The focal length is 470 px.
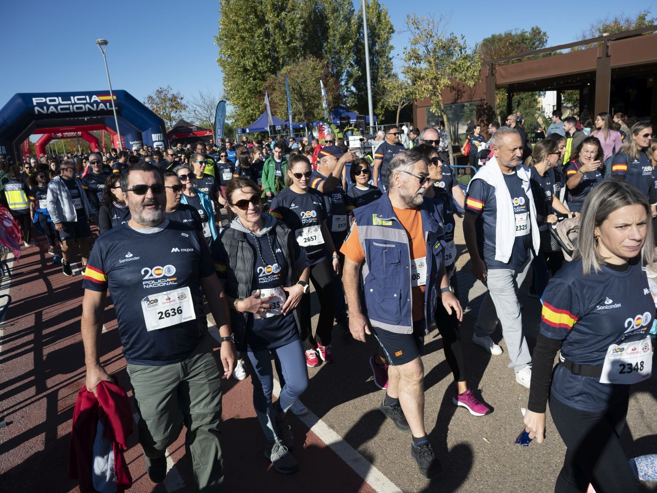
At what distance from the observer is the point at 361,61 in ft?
144

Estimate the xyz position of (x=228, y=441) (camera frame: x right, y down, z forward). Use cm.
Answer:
(-81, 159, 383)

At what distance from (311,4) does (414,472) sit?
1741 inches

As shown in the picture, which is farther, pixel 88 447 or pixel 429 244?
pixel 429 244

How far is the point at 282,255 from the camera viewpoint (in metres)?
3.37

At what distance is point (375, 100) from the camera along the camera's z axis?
140ft

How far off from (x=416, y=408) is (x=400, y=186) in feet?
4.87

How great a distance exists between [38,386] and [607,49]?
19.3 m

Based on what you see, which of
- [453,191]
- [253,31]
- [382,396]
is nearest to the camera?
[382,396]

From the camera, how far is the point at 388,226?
10.1ft

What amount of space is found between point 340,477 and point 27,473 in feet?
8.12

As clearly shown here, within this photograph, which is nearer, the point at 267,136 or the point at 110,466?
the point at 110,466

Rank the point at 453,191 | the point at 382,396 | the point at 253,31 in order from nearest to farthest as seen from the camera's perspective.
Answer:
the point at 382,396 < the point at 453,191 < the point at 253,31

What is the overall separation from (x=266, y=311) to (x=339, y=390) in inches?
61.8

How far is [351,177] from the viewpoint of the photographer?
19.3 feet

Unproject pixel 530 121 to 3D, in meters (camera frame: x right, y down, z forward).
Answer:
(15.23, -9.40, 35.03)

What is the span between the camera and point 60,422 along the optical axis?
14.5ft

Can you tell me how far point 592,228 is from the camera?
2.22 metres

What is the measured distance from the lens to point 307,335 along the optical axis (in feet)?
15.9

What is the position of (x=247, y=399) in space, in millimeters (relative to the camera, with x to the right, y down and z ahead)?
(-762, 1449, 4462)

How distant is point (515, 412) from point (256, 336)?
2.17 metres

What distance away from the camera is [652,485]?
2.81 meters
